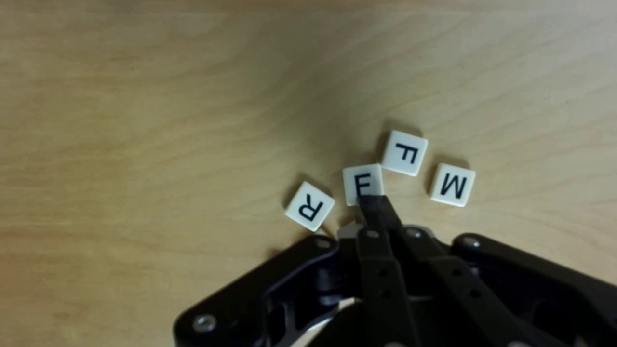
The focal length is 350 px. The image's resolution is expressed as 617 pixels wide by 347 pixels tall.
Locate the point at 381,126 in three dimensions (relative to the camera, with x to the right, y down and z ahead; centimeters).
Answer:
(3.4, -2.4, 17.1)

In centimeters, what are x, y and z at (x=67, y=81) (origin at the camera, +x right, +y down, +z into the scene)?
(-11.0, -4.3, 16.1)

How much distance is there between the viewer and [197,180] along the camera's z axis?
0.171m

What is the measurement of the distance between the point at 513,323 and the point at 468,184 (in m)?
0.106

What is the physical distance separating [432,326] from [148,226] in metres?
0.141

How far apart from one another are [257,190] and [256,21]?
0.257 feet

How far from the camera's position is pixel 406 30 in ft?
0.536

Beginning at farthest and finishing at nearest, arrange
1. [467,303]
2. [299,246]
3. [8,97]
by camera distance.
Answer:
[8,97], [299,246], [467,303]

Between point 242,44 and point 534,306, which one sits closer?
point 534,306

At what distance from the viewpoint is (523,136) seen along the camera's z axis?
17.5 cm

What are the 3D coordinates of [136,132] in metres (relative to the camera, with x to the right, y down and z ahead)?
(-0.082, -0.020, 0.166)

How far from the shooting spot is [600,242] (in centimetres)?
18.7

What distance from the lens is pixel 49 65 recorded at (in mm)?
159

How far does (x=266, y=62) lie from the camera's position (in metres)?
0.163

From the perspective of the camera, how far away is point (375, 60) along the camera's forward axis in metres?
0.165

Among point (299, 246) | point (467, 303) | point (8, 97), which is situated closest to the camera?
point (467, 303)

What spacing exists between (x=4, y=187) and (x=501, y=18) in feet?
0.808

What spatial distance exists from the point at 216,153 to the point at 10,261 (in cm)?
11.6

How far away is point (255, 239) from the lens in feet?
0.583

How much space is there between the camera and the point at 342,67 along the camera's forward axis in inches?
6.50

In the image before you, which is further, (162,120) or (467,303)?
(162,120)

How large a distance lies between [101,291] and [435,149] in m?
0.182

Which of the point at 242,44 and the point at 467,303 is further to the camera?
the point at 242,44
